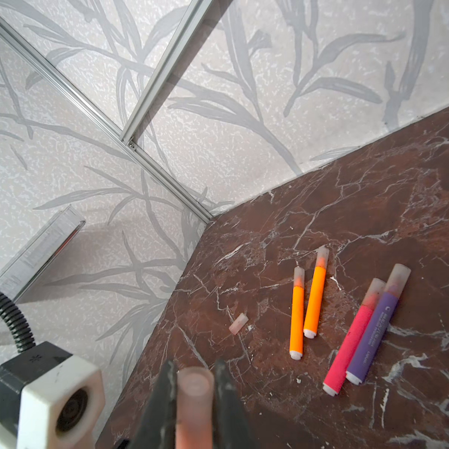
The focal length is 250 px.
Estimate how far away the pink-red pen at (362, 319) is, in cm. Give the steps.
Actual size: about 13.3 cm
Endpoints: (328, 393), (382, 280)
Size in the image = sqrt((382 - 328)^2 + (393 - 280)^2) = 125 px
Distance = focal length * actual size / size in the image = 250 * 13.3 / 125 = 26.6 cm
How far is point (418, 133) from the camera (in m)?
0.401
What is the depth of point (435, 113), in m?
0.397
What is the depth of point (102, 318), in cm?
71.9
